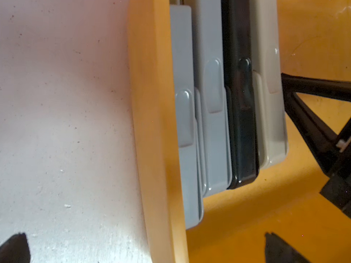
How far is the beige pliers at (269,67) from my fingertips? Measure in metres. No need to be exact. Leave out the unit.
0.15

How much does the wrist need to advance for the fingertips to be even with the black pliers at (240,49)? Measure in metres. No need to be exact. Leave out the unit.
0.11

Which direction, left or right, aligns the end effector with the black pliers at (240,49)?
right

